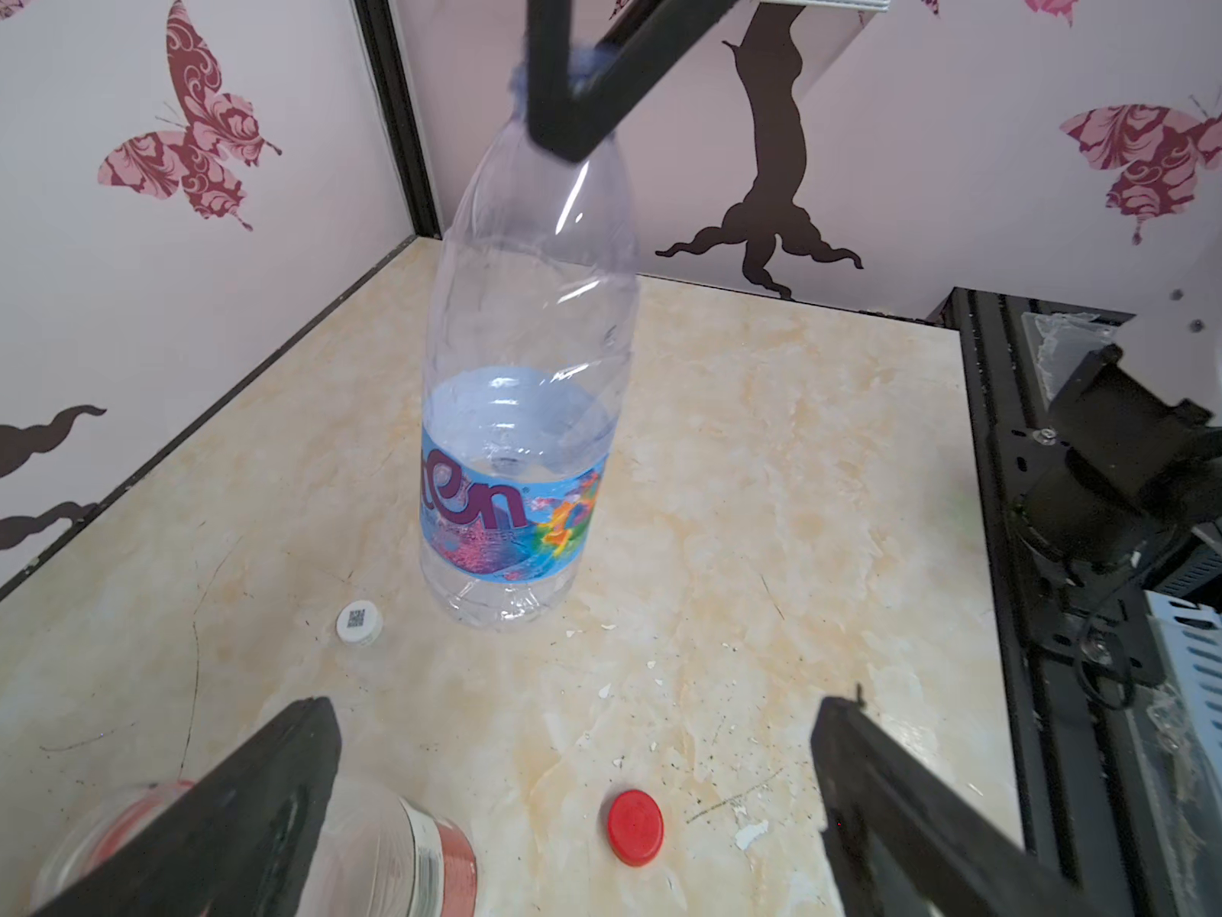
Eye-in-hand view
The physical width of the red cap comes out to 3.0 cm.
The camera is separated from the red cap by 27.7 cm.
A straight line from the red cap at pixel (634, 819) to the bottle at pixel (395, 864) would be 15.4 cm long.
